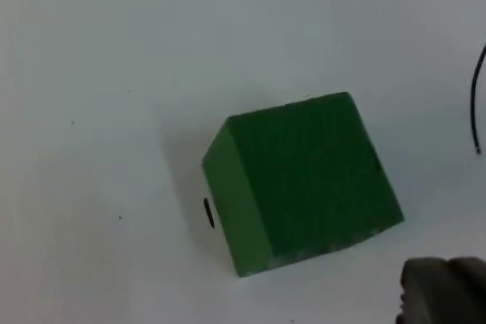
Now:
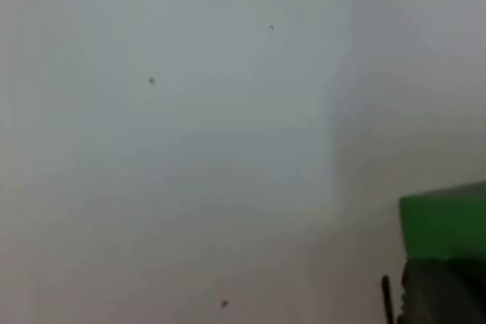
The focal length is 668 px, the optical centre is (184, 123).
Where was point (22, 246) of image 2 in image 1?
[30, 207]
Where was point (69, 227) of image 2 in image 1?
[52, 197]
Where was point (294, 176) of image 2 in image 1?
[167, 163]
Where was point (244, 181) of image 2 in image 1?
[139, 167]
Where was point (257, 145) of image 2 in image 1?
[145, 150]
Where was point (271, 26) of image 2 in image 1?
[147, 93]
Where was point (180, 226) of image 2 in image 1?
[108, 192]
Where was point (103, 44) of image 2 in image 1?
[61, 113]
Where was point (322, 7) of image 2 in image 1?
[173, 80]
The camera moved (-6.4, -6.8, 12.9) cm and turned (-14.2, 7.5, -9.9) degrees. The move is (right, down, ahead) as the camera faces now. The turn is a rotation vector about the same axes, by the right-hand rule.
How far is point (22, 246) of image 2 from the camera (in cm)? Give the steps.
Match in image 1: (30, 207)
Lens distortion: small
With the camera's turn undone = (30, 207) rotated by (14.2, -7.5, 9.9) degrees = (-65, 4)
Disparity in y = 4 - 246 = -242 px
Pixels from centre = 4 - 123 = -119 px
Depth = (focal length * move down - pixels from centre * move ahead) / disparity = (668 * (-6.8) - (-119) * 12.9) / (-242) = (-4542.4 - (-1535.1)) / (-242) = -3007.3 / (-242) = 12.4 cm
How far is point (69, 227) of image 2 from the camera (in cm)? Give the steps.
Match in image 1: (52, 197)
Lens distortion: small
With the camera's turn undone = (52, 197) rotated by (14.2, -7.5, 9.9) degrees = (-40, -2)
Disparity in y = -2 - 227 = -229 px
Pixels from centre = -2 - 123 = -125 px
Depth = (focal length * move down - pixels from centre * move ahead) / disparity = (668 * (-6.8) - (-125) * 12.9) / (-229) = (-4542.4 - (-1612.5)) / (-229) = -2929.9 / (-229) = 12.8 cm
